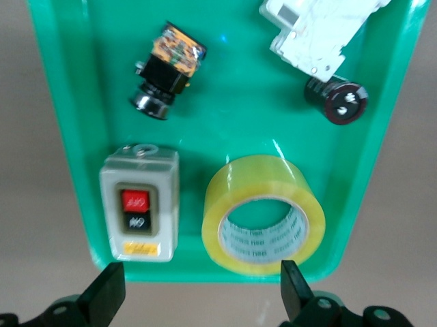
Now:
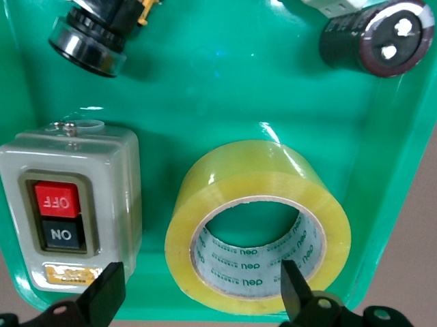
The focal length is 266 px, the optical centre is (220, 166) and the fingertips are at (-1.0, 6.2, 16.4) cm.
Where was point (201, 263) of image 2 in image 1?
[224, 241]
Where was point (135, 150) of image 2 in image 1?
[178, 163]
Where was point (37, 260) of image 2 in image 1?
[119, 240]
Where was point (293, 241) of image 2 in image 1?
[288, 225]
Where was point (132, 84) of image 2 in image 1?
[176, 120]
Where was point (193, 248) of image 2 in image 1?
[219, 232]
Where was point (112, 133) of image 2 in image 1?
[164, 154]
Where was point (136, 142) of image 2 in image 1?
[178, 158]
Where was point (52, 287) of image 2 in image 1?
[124, 257]
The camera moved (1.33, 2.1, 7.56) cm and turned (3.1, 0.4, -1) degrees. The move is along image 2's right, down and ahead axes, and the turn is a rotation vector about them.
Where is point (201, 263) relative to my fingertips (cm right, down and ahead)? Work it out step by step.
In image 1: (224, 241)
Lens distortion: small
With the camera's turn undone = (224, 241) rotated by (-3.1, -0.4, 1) degrees = (221, 257)
Disparity in x = 221 - 201 = 20 px
Pixels from centre = 221 - 220 = 1 px
Depth = (focal length * move right - pixels from centre * move ahead) / disparity = (266 * 1.33 - 1 * 7.56) / 20 = (353.78 - 7.56) / 20 = 346.22 / 20 = 17.3 cm
Right of the camera = (x - centre x) * depth / focal length = (201 - 220) * 17.3 / 266 = -1.2 cm
Down from the camera = (y - centre y) * depth / focal length = (263 - 166) * 17.3 / 266 = 6.3 cm
Offset = (right, down, depth) - fingertips = (-1.2, 6.3, 17.3) - (-1.0, 6.2, 16.4) = (-0.2, 0.1, 0.9) cm
Between the fingers? maybe
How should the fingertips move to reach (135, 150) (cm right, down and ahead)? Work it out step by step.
In image 1: (178, 163)
Lens distortion: small
With the camera's turn undone = (178, 163) rotated by (-3.1, -0.4, 1) degrees = (176, 177)
Disparity in x = 176 - 135 = 41 px
Pixels from centre = 176 - 220 = -44 px
Depth = (focal length * move right - pixels from centre * move ahead) / disparity = (266 * 1.33 - (-44) * 7.56) / 41 = (353.78 - (-332.64)) / 41 = 686.42 / 41 = 16.7 cm
Right of the camera = (x - centre x) * depth / focal length = (135 - 220) * 16.7 / 266 = -5.3 cm
Down from the camera = (y - centre y) * depth / focal length = (150 - 166) * 16.7 / 266 = -1.0 cm
Offset = (right, down, depth) - fingertips = (-5.3, -1.0, 16.7) - (-1.0, 6.2, 16.4) = (-4.3, -7.2, 0.3) cm
Between the fingers? no
